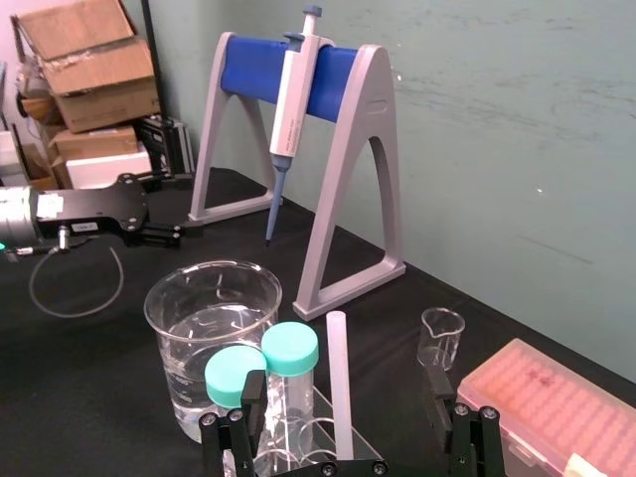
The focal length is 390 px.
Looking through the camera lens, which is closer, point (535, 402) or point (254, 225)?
point (535, 402)

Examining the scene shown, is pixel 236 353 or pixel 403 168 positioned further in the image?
pixel 403 168

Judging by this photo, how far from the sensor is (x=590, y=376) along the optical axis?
375mm

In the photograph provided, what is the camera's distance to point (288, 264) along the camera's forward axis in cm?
52.8

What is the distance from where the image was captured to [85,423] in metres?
0.316

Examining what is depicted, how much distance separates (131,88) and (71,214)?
146.3 centimetres

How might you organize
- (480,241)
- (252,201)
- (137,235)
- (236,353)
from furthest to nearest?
(480,241) → (252,201) → (137,235) → (236,353)

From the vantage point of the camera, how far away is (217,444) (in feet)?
0.466

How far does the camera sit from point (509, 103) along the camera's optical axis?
0.625 metres

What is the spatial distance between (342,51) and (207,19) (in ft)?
3.660

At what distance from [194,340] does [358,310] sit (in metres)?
0.248

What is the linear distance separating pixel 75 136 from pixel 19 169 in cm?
52.1

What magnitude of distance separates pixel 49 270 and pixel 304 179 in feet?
2.321

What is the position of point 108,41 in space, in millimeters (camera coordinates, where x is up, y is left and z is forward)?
(783, 819, 1489)

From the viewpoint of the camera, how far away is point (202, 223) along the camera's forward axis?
0.615 metres

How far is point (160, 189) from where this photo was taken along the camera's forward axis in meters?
0.446

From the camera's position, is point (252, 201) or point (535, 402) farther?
point (252, 201)

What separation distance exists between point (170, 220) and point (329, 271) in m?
0.293

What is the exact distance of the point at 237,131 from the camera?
138.9 cm

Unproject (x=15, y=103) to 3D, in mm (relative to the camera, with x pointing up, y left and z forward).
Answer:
(739, 1605, 2031)

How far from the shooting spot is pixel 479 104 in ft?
2.172

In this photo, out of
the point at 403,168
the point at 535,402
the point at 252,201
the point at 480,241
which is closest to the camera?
the point at 535,402

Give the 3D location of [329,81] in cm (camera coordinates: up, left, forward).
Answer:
(16.3, -0.7, 39.0)
